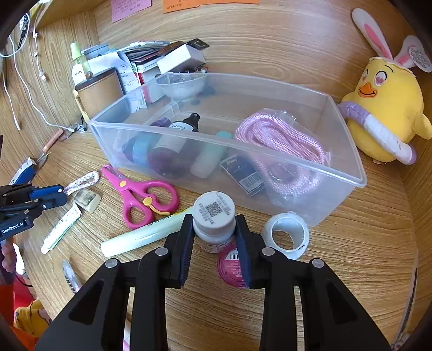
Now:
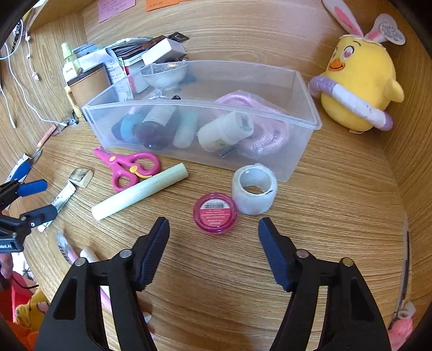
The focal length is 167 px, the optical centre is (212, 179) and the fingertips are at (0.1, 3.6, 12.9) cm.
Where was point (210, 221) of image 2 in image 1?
[235, 273]
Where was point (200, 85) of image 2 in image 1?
[221, 98]
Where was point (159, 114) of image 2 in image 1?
[175, 141]
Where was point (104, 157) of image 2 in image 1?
[113, 179]
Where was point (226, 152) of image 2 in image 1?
[254, 191]
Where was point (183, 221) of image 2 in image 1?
[206, 270]
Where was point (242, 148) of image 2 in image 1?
[275, 193]
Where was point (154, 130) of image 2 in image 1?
[169, 157]
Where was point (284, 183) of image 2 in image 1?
[313, 228]
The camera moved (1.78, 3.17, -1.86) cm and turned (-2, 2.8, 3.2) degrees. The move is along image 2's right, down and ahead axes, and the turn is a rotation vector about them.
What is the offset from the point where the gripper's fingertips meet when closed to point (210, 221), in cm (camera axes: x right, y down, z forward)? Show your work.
Match in image 1: (235, 273)
Lens distortion: too large to triangulate
Depth ≈ 12.8 cm
Right of the camera = (x − centre x) × depth ÷ focal length = (210 − 212) × 12.8 ÷ 167 = -0.2 cm
Down from the camera = (y − centre y) × depth ÷ focal length = (221 − 179) × 12.8 ÷ 167 = 3.2 cm
From the fingertips = (right, down, depth) − fingertips = (-0.2, 3.2, 12.8) − (0.1, 3.6, 12.9) = (-0.3, -0.4, -0.1) cm
Would the fingertips close on that exact spot? yes
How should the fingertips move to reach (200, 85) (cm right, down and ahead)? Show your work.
Match in image 1: (221, 98)
Lens distortion: too large to triangulate
Depth ≈ 25.4 cm
Right of the camera ≈ -2.1 cm
Down from the camera ≈ -16.1 cm
From the fingertips = (right, down, depth) − fingertips = (-2.1, -16.1, 25.4) − (0.1, 3.6, 12.9) = (-2.2, -19.7, 12.5) cm
Would the fingertips close on that exact spot? no
